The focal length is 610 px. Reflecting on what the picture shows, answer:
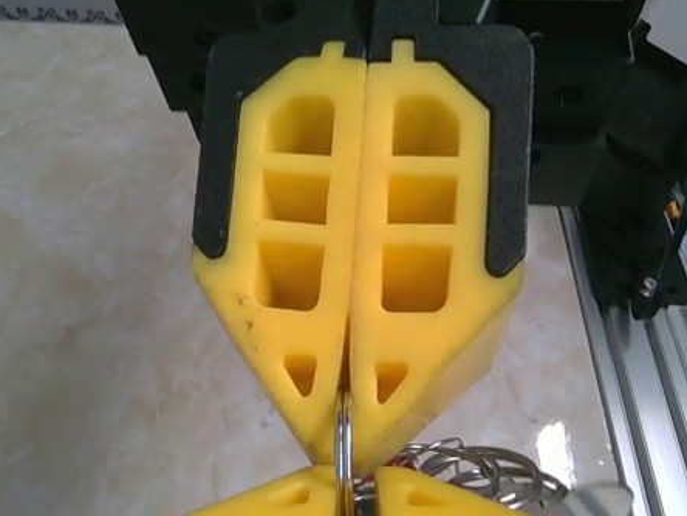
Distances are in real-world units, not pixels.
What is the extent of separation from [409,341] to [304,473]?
0.079ft

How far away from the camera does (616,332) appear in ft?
1.394

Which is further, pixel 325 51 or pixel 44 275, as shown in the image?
pixel 44 275

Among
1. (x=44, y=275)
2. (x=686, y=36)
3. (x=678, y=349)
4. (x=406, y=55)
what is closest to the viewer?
(x=406, y=55)

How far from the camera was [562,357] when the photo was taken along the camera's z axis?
1.348 feet

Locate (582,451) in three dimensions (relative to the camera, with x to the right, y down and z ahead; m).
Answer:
(0.148, 0.120, 0.369)

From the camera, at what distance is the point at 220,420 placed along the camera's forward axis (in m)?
0.380

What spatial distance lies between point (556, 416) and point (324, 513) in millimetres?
346

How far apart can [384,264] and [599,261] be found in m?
0.408

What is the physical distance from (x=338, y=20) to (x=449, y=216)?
0.131ft

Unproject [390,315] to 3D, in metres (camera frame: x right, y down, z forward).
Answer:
(0.007, 0.008, 0.090)

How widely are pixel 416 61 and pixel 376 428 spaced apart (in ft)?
0.191

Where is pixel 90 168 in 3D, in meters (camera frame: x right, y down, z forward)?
(-0.215, -0.076, 0.522)

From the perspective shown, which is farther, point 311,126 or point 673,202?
point 673,202

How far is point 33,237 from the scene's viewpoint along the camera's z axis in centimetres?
47.3

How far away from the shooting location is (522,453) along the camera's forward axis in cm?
36.8

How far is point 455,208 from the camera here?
0.092 metres

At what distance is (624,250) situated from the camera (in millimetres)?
456

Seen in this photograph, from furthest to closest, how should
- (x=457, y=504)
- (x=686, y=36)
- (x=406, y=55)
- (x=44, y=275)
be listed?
(x=44, y=275) → (x=686, y=36) → (x=406, y=55) → (x=457, y=504)

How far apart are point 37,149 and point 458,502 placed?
0.555m

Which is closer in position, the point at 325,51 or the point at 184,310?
the point at 325,51

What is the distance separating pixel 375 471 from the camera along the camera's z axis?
92mm

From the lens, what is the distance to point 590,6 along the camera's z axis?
12.2cm
